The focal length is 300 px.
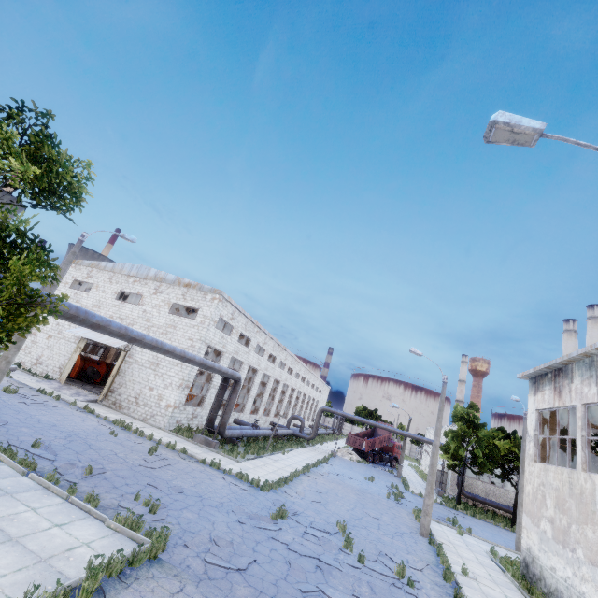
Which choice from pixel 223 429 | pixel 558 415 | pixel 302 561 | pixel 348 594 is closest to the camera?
pixel 348 594

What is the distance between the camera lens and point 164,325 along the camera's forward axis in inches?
1011

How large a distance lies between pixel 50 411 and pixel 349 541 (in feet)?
57.6

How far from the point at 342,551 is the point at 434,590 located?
3.31 meters

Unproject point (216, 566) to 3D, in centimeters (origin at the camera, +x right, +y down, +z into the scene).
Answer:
(-220, 713, 796)

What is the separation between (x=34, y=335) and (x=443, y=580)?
119ft

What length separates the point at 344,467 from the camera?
102 ft

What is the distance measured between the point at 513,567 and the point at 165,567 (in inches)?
709

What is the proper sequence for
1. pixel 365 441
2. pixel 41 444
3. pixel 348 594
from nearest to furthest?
pixel 348 594 → pixel 41 444 → pixel 365 441

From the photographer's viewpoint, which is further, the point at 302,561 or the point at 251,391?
the point at 251,391

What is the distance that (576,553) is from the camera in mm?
11125

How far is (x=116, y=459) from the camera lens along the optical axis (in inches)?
522

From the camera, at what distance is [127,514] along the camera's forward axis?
9070 mm

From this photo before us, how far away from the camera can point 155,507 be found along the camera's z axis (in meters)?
9.66

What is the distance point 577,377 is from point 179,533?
54.9ft

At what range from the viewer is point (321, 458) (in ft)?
104

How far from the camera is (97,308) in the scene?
28266 millimetres

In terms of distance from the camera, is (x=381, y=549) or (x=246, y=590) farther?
(x=381, y=549)

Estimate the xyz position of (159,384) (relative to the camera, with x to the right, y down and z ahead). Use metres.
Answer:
(-11.02, 6.74, 23.58)

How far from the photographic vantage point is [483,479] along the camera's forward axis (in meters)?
42.4

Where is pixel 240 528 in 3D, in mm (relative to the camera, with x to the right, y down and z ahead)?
(-2060, 8091, 10547)

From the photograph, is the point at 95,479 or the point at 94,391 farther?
the point at 94,391

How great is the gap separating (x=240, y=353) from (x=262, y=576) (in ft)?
76.4
